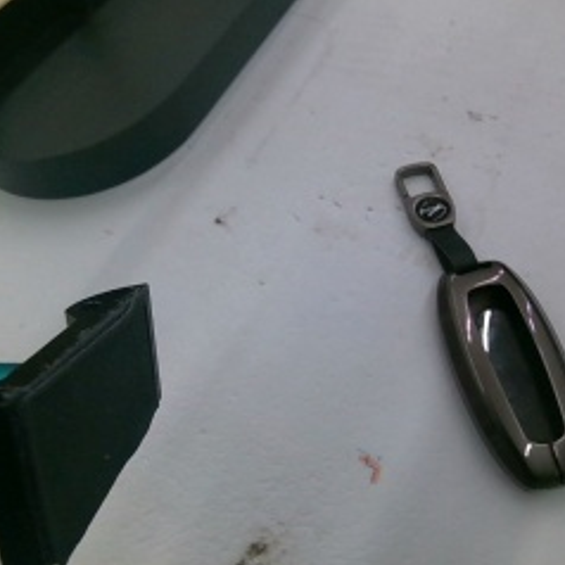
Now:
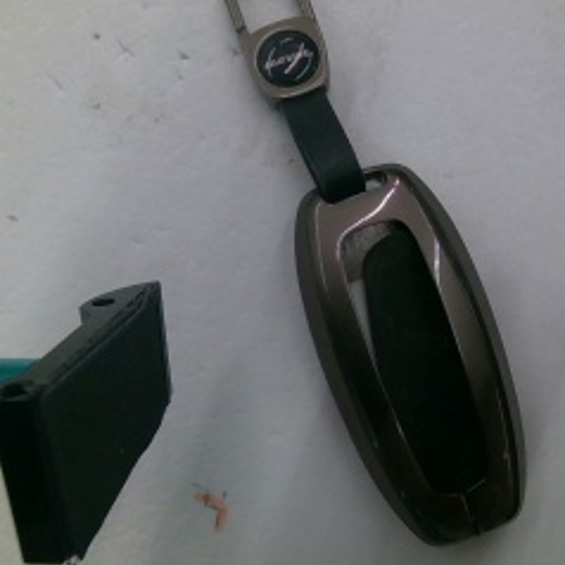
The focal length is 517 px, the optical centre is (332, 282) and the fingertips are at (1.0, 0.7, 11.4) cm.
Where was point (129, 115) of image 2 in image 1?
[336, 235]
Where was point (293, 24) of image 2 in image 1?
[434, 194]
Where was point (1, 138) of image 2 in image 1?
[261, 243]
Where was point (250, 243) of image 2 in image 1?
[404, 305]
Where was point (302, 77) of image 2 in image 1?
[440, 217]
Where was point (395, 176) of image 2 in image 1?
[497, 265]
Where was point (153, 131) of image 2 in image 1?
[349, 244]
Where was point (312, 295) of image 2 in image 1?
[447, 328]
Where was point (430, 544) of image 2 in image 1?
[527, 490]
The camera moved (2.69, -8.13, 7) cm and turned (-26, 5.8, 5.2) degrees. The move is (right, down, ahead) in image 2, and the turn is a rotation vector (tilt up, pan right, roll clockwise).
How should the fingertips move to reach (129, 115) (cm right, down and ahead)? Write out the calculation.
Same point in image 1: (336, 235)
Lens distortion: small
Without the rotation = (336, 235) rotated by (26, -5.8, -5.2) degrees = (262, -29)
Parallax in y = -29 - 115 = -144 px
Pixels from centre = -29 - 282 = -311 px
Depth = (focal length · move down - pixels from centre · move ahead) / parallax = (517 · (-8.13) - (-311) · 7) / (-144) = (-4203.21 - (-2177)) / (-144) = -2026.21 / (-144) = 14.1 cm
Right of the camera = (x - centre x) · depth / focal length = (129 - 332) · 14.1 / 517 = -5.5 cm
Down from the camera = (y - centre y) · depth / focal length = (115 - 282) · 14.1 / 517 = -4.6 cm
Offset = (right, down, depth) - fingertips = (-5.5, -4.6, 14.1) - (1.0, 0.7, 11.4) = (-6.5, -5.3, 2.7) cm
Would closing now pinch that exact spot? no
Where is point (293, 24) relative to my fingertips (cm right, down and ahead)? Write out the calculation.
Same point in image 1: (434, 194)
Lens distortion: small
Without the rotation = (434, 194) rotated by (26, -5.8, -5.2) degrees = (373, -94)
Parallax in y = -94 - 24 = -118 px
Pixels from centre = -94 - 282 = -376 px
Depth = (focal length · move down - pixels from centre · move ahead) / parallax = (517 · (-8.13) - (-376) · 7) / (-118) = (-4203.21 - (-2632)) / (-118) = -1571.21 / (-118) = 13.3 cm
Right of the camera = (x - centre x) · depth / focal length = (293 - 332) · 13.3 / 517 = -1.0 cm
Down from the camera = (y - centre y) · depth / focal length = (24 - 282) · 13.3 / 517 = -6.6 cm
Offset = (right, down, depth) - fingertips = (-1.0, -6.6, 13.3) - (1.0, 0.7, 11.4) = (-2.0, -7.3, 1.9) cm
Would closing now pinch that exact spot? no
